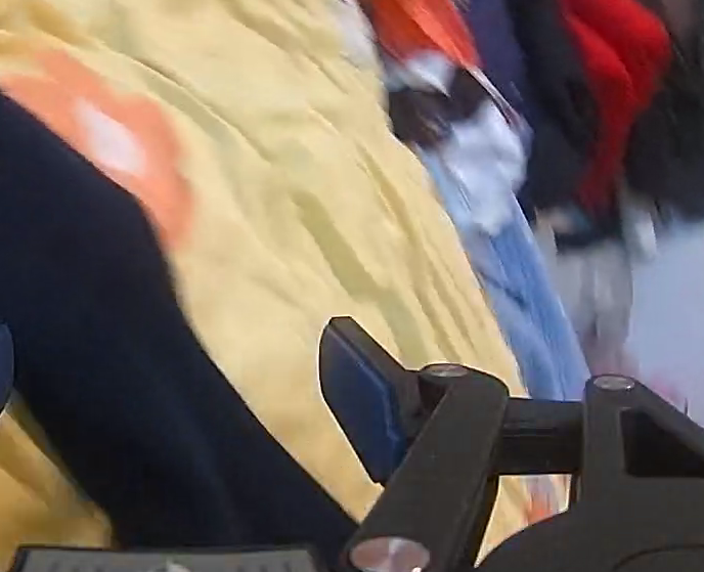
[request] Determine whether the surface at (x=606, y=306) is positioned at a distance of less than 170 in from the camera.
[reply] yes
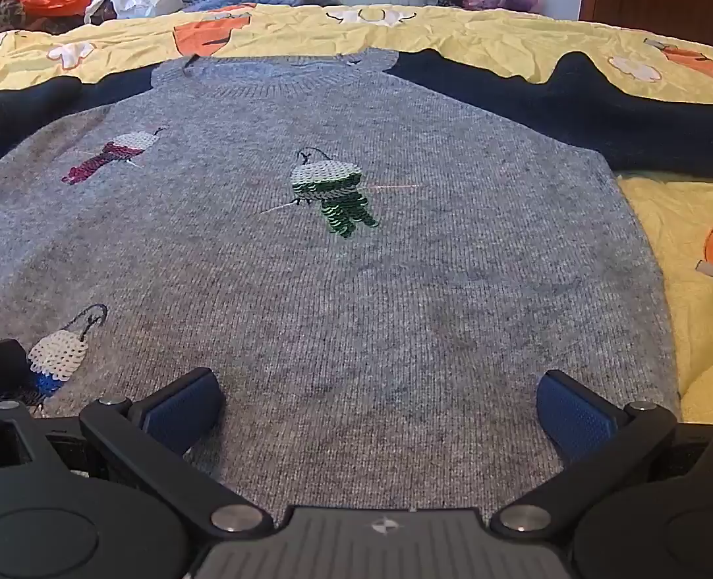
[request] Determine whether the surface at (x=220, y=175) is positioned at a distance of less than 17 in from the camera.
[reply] yes
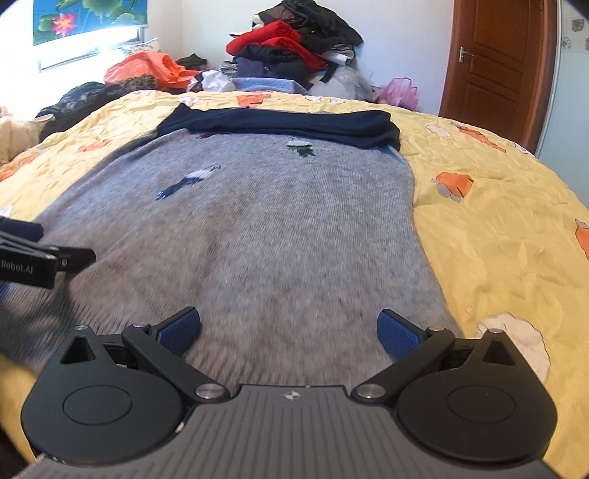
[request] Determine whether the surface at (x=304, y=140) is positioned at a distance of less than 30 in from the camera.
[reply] yes
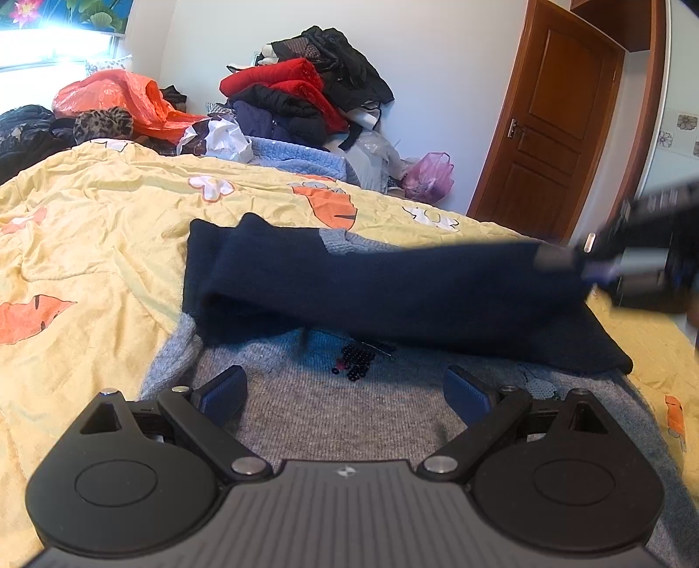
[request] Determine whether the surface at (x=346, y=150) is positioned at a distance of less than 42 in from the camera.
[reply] no
